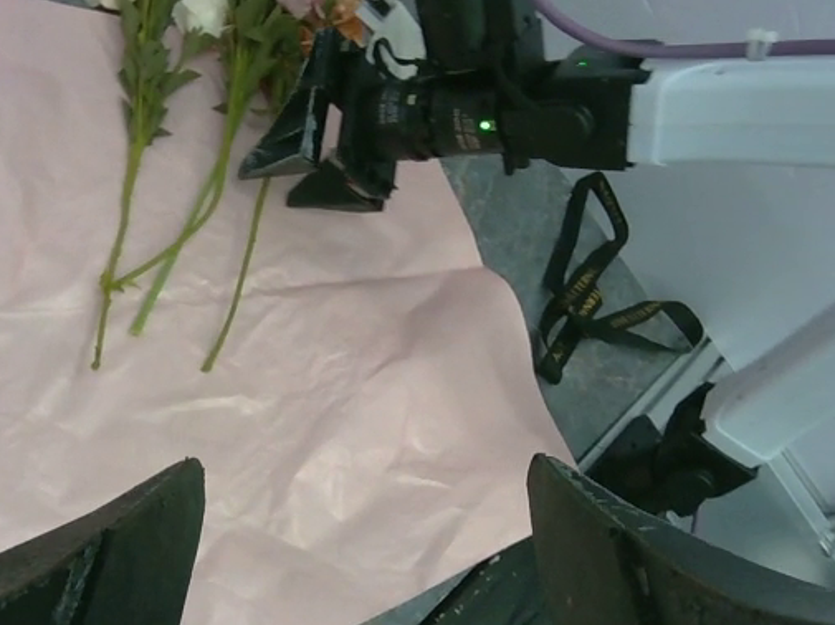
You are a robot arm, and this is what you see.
1. Which way, right or left, should the stem at <260, 200> be pushed, as seen from the camera, to bring it to the middle of the picture?
right
2. If you stood opposite the camera facing the lens, which side is the stem at <260, 200> on, right or left?
right
